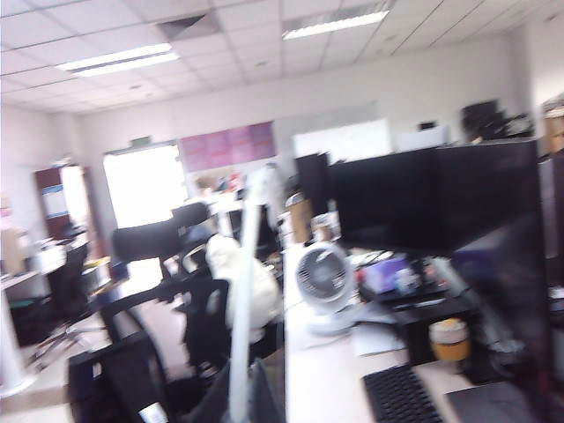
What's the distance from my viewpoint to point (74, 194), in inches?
I'd say 228.3 in.

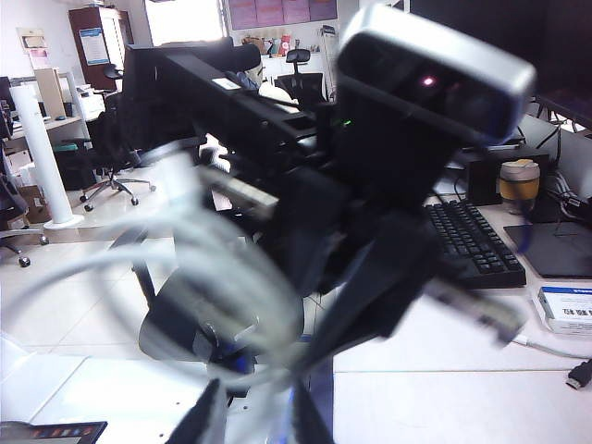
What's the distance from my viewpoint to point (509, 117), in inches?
I'd say 6.0 in.

